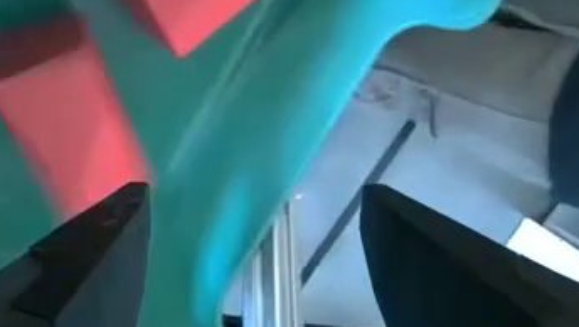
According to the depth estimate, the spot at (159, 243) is 0.244 m from the camera.
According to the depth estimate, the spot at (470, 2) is 0.177 m from the camera.
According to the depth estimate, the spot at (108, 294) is 0.073 m from the camera.
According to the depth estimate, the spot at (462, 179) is 1.976 m from the camera.
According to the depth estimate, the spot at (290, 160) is 0.213 m from the camera.
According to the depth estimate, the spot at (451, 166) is 1.879 m from the camera.
